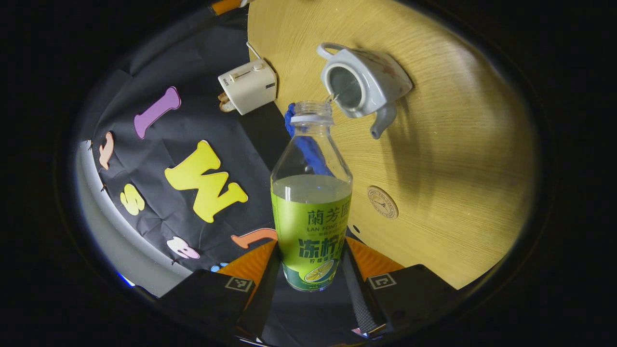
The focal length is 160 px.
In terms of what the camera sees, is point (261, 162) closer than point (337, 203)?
No

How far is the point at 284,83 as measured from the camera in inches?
13.38

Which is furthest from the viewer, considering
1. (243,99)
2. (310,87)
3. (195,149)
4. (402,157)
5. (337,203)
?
(195,149)

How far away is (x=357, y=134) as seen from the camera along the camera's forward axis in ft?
0.824

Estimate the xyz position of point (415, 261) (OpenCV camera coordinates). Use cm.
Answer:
(29.5, 26.4, 28.6)

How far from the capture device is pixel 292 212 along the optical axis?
9.3 cm

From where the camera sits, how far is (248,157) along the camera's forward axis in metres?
0.570

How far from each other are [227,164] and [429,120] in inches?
24.93

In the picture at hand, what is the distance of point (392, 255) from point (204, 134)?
888 mm

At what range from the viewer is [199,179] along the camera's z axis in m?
0.534

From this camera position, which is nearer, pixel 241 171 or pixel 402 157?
pixel 402 157

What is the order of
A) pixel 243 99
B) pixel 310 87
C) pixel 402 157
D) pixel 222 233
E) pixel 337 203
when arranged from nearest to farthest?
pixel 337 203
pixel 402 157
pixel 310 87
pixel 243 99
pixel 222 233

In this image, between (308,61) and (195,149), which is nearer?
(308,61)

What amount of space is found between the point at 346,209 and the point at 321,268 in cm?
6.1

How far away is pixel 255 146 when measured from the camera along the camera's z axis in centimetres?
56.8

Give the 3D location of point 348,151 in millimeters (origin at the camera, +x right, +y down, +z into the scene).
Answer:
(85, -63, 321)

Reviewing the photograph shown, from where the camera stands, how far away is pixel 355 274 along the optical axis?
0.078m

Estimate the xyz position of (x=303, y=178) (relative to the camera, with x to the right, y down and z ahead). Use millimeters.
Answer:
(-3, 0, 91)

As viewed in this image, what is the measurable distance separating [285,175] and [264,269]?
7.6 cm

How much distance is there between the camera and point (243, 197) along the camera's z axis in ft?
1.985

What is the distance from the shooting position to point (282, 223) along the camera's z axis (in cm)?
10.1

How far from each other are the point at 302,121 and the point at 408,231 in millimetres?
333

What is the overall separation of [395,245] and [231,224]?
2.220 ft
